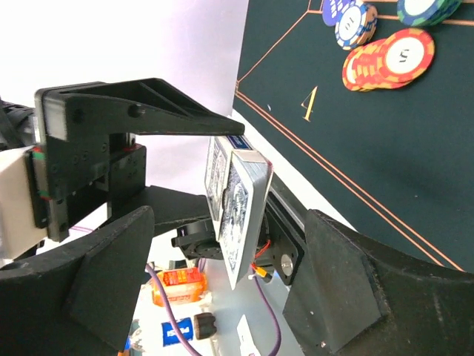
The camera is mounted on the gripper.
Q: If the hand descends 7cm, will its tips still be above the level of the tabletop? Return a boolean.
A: true
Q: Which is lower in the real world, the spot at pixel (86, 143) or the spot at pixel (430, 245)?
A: the spot at pixel (430, 245)
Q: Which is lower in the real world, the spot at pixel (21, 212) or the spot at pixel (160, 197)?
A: the spot at pixel (160, 197)
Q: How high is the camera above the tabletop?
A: 21.7cm
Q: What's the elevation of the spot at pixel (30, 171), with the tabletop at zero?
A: 26.6cm
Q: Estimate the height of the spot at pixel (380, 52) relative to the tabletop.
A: 1.9cm
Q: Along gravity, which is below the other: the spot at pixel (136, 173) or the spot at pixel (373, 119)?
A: the spot at pixel (373, 119)
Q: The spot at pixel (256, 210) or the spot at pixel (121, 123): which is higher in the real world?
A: the spot at pixel (121, 123)
